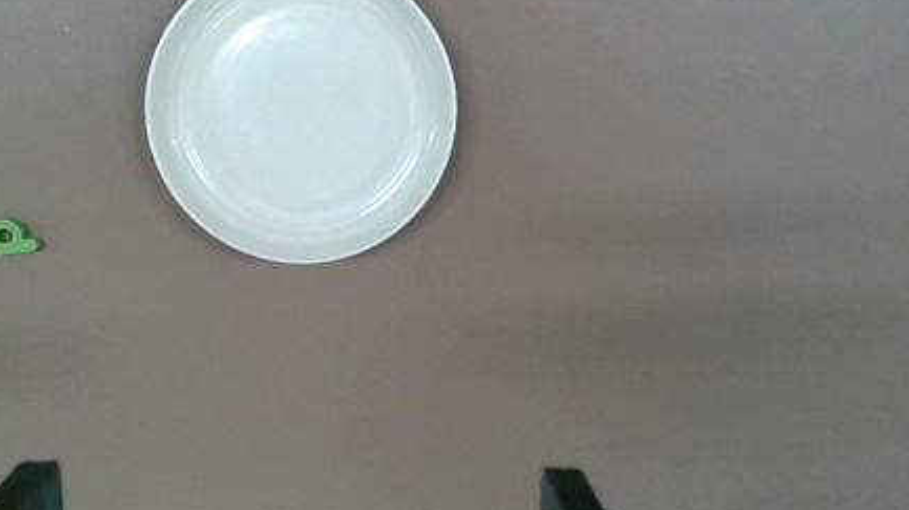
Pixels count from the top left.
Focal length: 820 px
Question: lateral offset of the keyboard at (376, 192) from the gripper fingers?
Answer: no keyboard in this image

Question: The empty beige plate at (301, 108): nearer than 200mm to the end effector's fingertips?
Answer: no

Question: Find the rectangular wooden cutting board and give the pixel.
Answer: not in this picture

